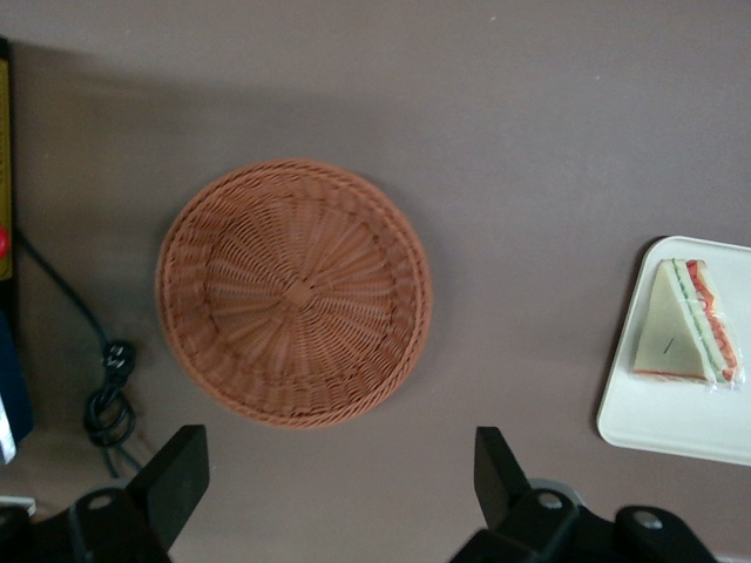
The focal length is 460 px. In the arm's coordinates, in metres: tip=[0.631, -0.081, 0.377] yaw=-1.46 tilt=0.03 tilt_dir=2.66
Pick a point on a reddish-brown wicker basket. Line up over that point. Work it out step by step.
Reddish-brown wicker basket: at (295, 291)
Spot straight below the gripper: (370, 274)
Offset right in the picture ≈ -0.087 m
Offset up in the picture ≈ -0.019 m
Picture right, in the arm's axes = (cos(yaw), sin(yaw)) = (cos(-1.46), sin(-1.46)) = (0.111, -0.994)
Picture up, in the arm's axes = (-sin(yaw), cos(yaw)) = (0.994, 0.111)
Move = offset right * picture right + offset up * picture up = -0.087 * (0.111, -0.994) + (-0.019) * (0.994, 0.111) = (-0.029, 0.084) m
Goal = tip + move = (0.631, -0.081) + (-0.029, 0.084) = (0.602, 0.003) m
Length of the move = sqrt((-0.029)^2 + 0.084^2) = 0.089 m
Lined up before moving (within 0.02 m)? 0.089 >= 0.02, so no
